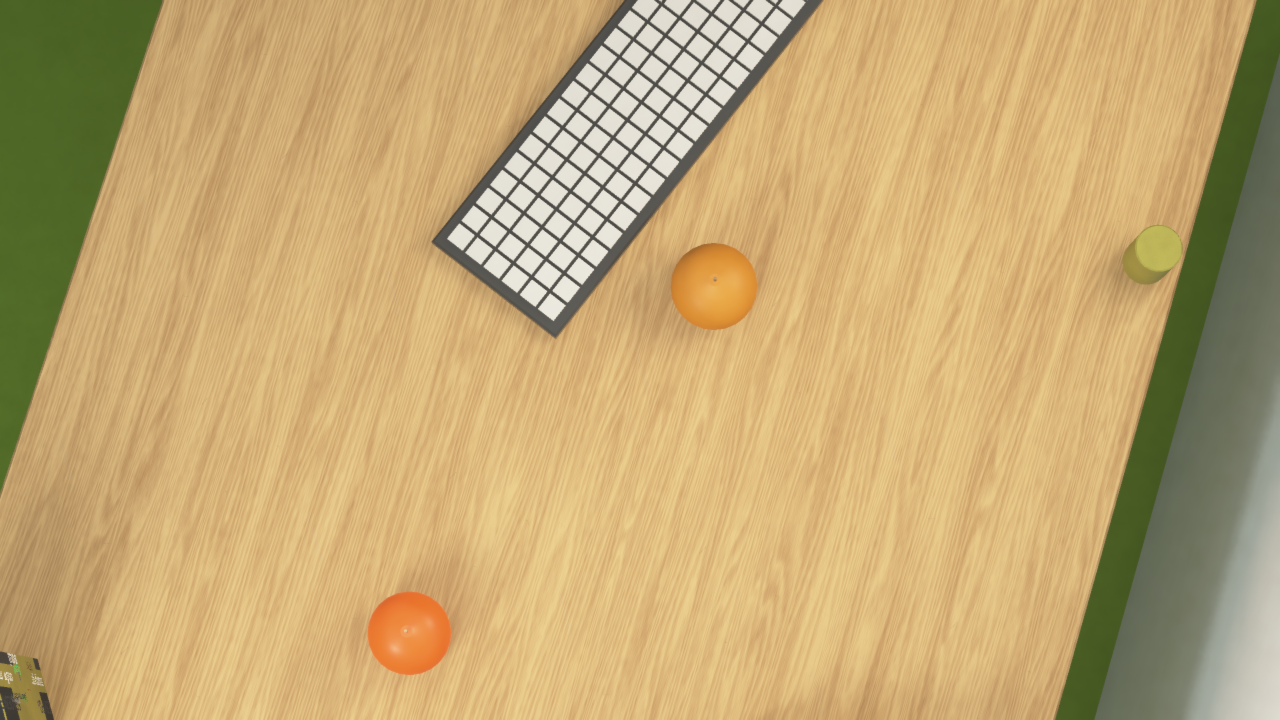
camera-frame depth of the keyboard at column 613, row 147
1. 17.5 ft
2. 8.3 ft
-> 2
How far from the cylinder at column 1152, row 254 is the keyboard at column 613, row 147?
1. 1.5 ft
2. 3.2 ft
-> 1
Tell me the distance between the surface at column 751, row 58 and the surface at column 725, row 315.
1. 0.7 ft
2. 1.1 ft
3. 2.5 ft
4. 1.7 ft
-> 1
